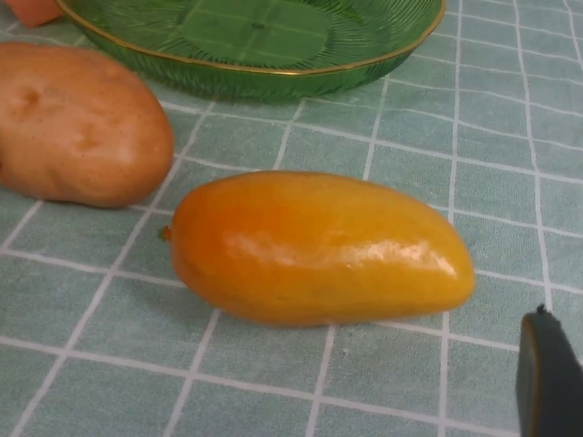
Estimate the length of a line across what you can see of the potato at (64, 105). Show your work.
Physical size ≈ 6.6 cm
Edge pixels: (51, 200), (72, 47)
Size in the image = √((72 − 51)² + (200 − 47)²) = 154 px
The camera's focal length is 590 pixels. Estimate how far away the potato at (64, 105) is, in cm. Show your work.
Depth = focal length × physical size / size in the image = 590 × 6.6 / 154 = 25.3 cm
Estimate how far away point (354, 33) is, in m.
0.428
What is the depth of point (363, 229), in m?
0.213
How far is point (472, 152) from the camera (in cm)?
34.3
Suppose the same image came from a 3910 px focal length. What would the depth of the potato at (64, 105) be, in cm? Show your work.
Depth = focal length × physical size / size in the image = 3910 × 6.6 / 154 = 167.6 cm
